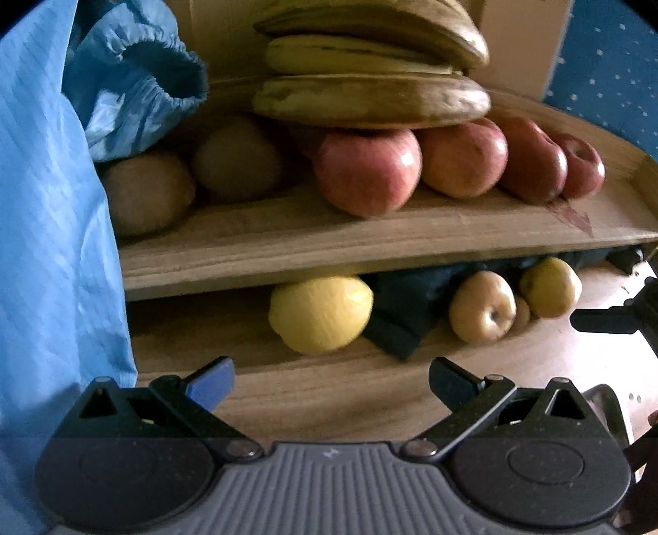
Would a hand coming straight in from the left edge of the frame pass the lemon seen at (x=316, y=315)'s horizontal position before reaching the yellow pear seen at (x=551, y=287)'s?
=> yes
Placing cropped thumbnails of the lemon and the yellow pear side by side in their original left-to-right order, which would be at the right end, the yellow pear or the lemon?
=> the yellow pear
